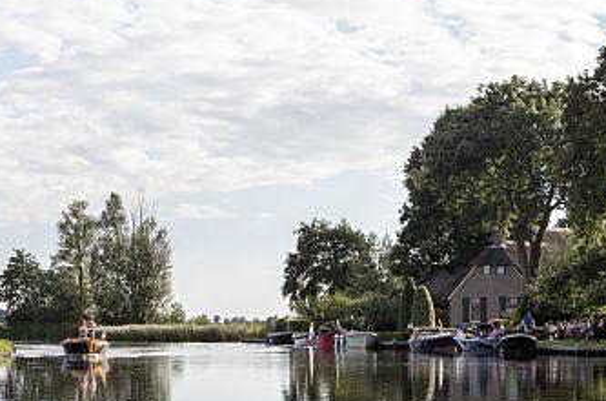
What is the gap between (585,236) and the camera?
6892 centimetres

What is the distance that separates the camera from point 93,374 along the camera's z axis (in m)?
43.9

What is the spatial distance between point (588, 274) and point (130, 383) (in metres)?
40.3

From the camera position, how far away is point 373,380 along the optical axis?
38.5 m

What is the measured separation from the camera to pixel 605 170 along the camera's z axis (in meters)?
56.3

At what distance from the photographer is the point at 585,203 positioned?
5808 cm

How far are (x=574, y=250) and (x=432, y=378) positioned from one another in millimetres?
41013

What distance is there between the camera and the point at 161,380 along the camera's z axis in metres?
38.2

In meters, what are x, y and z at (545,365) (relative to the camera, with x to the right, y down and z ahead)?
(8.65, 5.89, 50.44)

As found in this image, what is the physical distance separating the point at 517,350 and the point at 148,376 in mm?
24280

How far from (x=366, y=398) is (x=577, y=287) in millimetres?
45631

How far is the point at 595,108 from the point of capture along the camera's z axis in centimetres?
5715

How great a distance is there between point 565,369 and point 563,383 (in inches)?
433

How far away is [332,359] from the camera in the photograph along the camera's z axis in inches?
2354

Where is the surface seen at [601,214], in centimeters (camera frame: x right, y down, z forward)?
(1246, 59, 5934)

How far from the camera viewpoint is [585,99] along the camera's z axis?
5912cm

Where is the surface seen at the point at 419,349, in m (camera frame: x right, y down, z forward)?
(5.81, 7.39, 70.19)
